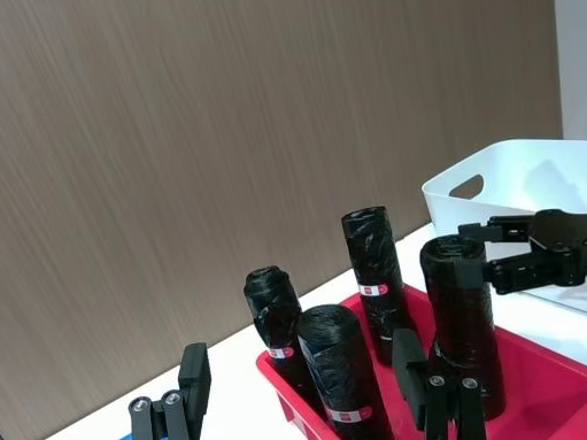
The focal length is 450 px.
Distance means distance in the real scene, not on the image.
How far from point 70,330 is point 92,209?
142 mm

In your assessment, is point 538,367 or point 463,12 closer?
point 538,367

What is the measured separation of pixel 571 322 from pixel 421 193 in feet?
1.01

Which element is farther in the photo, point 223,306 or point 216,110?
point 223,306

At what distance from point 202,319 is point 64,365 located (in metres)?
0.17

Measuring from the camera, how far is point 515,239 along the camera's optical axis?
1.183 ft

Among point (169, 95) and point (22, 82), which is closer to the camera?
point (22, 82)

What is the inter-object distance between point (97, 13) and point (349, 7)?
320mm

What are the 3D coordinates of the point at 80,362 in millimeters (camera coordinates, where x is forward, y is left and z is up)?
(528, 249, -167)

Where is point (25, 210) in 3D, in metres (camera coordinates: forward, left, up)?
(0.468, 0.283, 0.010)

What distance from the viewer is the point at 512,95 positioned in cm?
78.0

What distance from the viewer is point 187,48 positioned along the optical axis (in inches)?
20.09

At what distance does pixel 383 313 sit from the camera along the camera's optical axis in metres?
0.45

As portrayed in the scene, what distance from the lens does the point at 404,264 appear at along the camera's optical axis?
65.9 centimetres

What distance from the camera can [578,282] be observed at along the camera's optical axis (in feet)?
0.93

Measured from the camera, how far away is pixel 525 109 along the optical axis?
802mm

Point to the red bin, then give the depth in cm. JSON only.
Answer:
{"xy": [556, 394], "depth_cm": 35.1}

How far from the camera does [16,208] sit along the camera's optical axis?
0.46 meters
